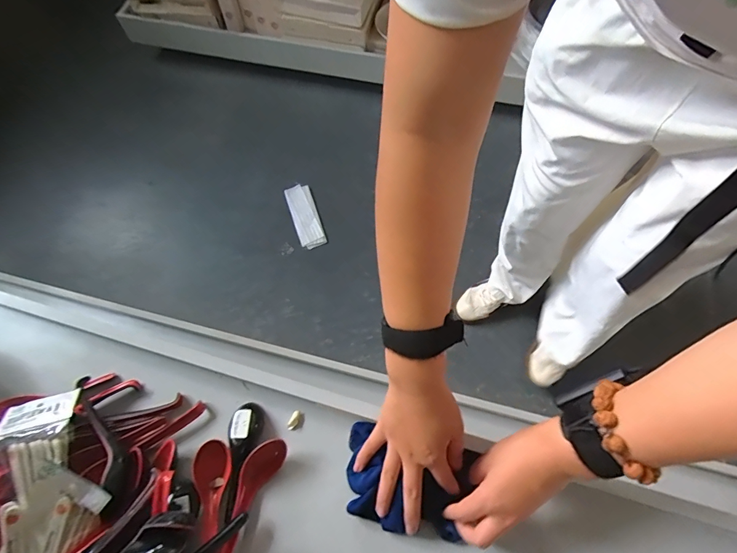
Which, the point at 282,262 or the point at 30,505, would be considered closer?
the point at 30,505

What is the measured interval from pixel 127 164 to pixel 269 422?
1.117 meters

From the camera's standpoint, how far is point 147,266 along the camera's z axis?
118.9 centimetres

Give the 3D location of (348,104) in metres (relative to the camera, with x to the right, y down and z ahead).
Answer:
(-0.072, -0.618, 1.389)

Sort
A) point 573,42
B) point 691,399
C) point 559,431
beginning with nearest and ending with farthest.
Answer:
point 691,399
point 559,431
point 573,42

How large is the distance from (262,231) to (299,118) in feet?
1.435

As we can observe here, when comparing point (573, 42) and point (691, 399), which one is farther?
point (573, 42)

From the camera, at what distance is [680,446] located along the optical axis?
275mm

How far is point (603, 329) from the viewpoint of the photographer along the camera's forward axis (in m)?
0.716

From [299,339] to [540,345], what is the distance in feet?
2.132

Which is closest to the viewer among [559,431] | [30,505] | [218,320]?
[559,431]

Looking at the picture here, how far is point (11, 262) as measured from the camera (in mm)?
1148

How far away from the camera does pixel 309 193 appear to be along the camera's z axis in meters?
1.288

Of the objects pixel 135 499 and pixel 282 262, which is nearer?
pixel 135 499

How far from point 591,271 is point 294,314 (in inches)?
30.17

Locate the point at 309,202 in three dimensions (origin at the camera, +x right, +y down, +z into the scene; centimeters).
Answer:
(-19.6, -24.3, 127.2)

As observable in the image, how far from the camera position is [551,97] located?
0.555 meters

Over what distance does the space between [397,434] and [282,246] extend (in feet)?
2.967

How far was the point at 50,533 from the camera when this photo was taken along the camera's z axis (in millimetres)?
394

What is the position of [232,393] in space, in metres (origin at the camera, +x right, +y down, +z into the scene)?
(-0.175, 0.150, 0.494)

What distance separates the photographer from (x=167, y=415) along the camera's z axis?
1.562ft

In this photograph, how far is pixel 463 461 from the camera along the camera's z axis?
43.2 centimetres

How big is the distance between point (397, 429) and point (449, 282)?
0.169 m
